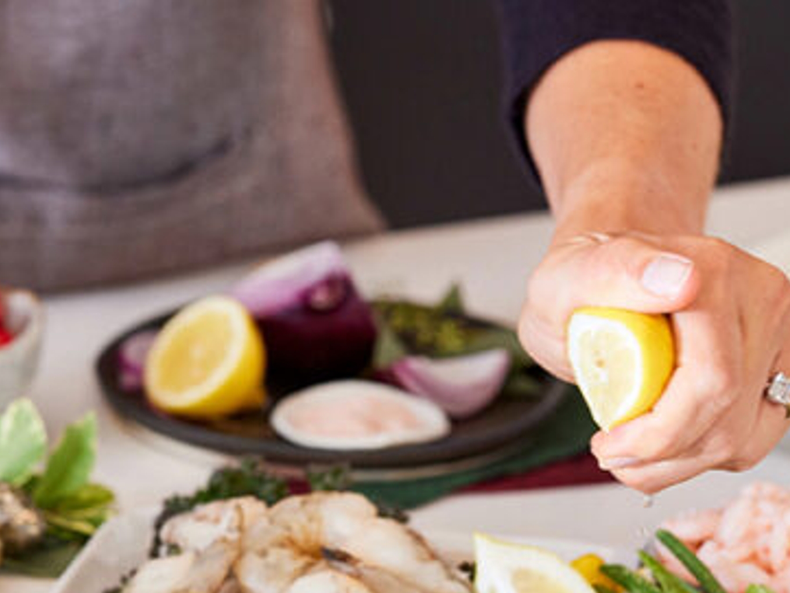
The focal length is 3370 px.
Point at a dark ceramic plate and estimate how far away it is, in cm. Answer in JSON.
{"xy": [280, 452], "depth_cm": 159.9}
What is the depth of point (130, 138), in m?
1.794
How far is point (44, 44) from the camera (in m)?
1.752
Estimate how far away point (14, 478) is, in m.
1.536
